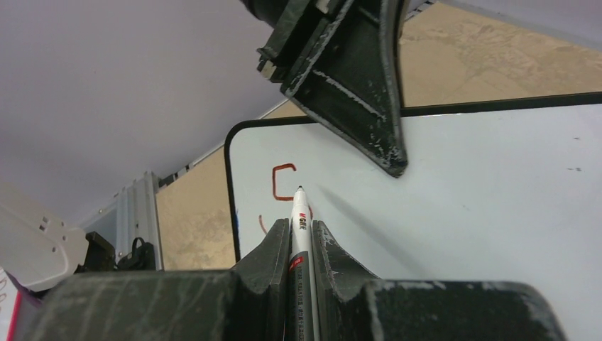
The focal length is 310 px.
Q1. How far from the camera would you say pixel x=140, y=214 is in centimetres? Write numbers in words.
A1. sixty-one centimetres

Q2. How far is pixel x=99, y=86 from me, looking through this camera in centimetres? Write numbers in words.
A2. fifty-three centimetres

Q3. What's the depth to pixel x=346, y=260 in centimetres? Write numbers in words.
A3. nine centimetres

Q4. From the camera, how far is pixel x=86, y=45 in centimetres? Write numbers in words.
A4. forty-eight centimetres

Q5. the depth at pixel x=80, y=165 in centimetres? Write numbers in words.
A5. sixty centimetres

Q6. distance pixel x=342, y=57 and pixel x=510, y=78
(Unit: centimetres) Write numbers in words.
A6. thirty-nine centimetres

